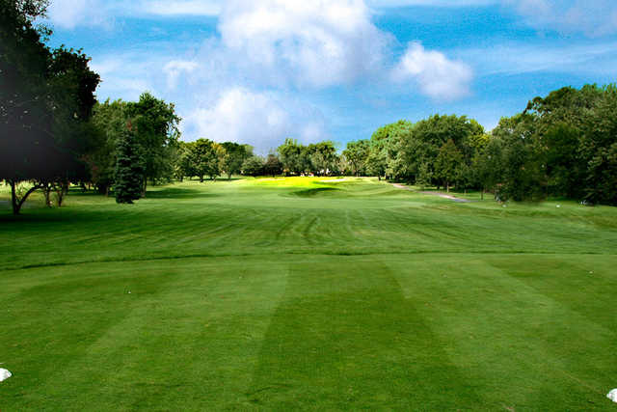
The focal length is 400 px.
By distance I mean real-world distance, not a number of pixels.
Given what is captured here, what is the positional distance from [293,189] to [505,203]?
33928 millimetres

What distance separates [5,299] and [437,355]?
668 centimetres

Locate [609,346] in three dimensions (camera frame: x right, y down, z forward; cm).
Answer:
(341, 159, 450)

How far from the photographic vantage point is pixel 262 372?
3.74 m

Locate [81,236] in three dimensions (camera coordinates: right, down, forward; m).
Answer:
(-9.29, 1.26, 16.30)

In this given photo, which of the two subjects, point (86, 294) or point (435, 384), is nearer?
point (435, 384)

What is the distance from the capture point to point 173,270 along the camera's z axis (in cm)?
881

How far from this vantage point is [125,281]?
768 centimetres

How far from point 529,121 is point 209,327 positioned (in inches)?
3052

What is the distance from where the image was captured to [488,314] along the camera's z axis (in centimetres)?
564

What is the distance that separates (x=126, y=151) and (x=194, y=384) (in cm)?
4712

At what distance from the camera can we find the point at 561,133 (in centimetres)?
5150

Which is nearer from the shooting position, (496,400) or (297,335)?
(496,400)

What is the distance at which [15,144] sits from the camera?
19.3m

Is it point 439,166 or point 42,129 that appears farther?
point 439,166

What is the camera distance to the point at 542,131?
202 ft

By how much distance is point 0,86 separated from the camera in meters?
17.9

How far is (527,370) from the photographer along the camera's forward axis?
391 centimetres

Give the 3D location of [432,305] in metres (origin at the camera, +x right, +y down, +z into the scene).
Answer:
(1.86, 1.49, 5.99)

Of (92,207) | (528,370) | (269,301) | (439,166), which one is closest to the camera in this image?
(528,370)

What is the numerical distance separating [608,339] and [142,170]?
48194mm

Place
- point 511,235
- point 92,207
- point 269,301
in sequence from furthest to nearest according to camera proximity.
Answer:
point 92,207, point 511,235, point 269,301

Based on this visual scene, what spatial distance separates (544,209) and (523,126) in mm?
38903
